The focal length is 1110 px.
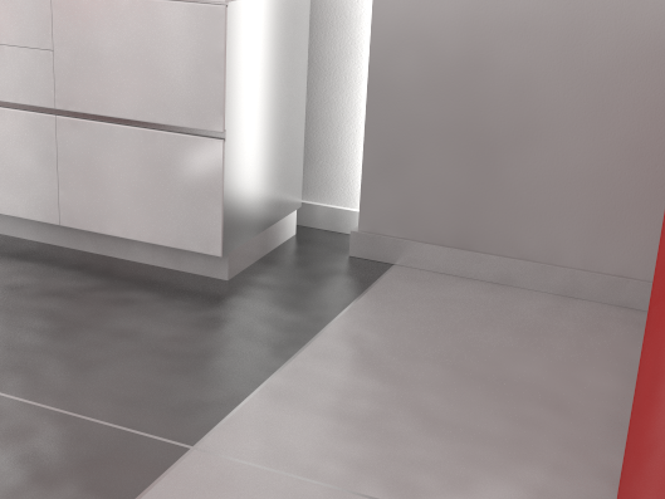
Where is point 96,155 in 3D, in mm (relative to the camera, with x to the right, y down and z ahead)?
(-745, -298, 3473)

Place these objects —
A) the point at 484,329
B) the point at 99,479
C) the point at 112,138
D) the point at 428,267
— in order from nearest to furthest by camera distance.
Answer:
1. the point at 99,479
2. the point at 484,329
3. the point at 112,138
4. the point at 428,267

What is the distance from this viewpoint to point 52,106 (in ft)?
11.4

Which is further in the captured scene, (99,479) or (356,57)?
(356,57)

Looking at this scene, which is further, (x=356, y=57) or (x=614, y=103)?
(x=356, y=57)

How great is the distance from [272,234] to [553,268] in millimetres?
920

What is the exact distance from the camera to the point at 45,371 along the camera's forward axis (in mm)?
2812

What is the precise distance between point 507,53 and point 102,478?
1.79m

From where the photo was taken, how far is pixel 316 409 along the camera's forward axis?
271cm

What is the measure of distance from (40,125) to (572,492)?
203 cm

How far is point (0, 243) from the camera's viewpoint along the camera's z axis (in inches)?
146

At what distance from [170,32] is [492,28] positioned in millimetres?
951

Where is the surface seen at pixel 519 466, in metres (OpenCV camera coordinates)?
(0.41, 0.48, 2.51)

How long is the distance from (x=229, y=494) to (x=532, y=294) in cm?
149

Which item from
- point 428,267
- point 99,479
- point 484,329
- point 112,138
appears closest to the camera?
point 99,479

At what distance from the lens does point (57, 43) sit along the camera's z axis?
11.2ft

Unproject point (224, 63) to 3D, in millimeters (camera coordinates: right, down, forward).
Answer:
(-312, -535, 3207)

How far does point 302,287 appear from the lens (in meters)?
3.46

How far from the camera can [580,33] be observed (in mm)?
3279

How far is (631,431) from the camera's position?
2.05 m

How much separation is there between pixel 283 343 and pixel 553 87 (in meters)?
1.11

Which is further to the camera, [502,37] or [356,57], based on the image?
[356,57]

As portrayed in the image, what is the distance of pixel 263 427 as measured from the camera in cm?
260
